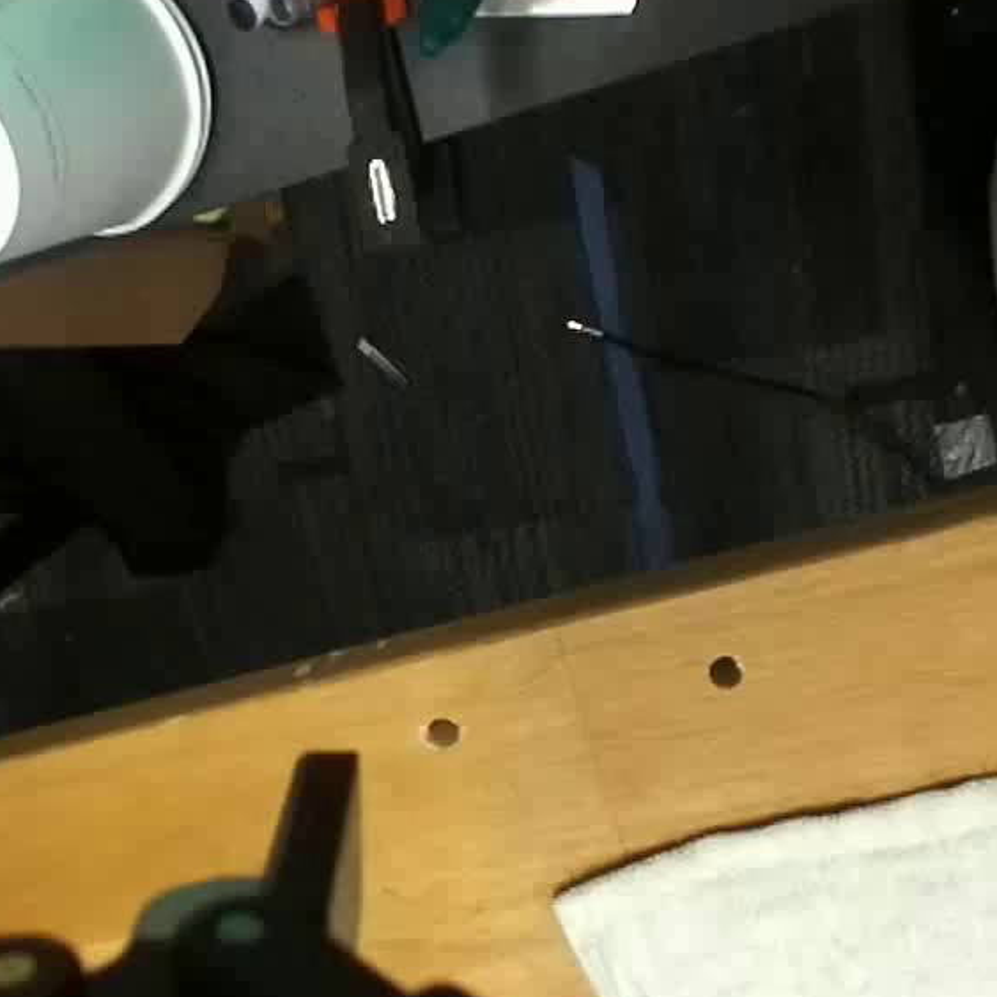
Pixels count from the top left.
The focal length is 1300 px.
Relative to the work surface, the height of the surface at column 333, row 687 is 0.0 centimeters.
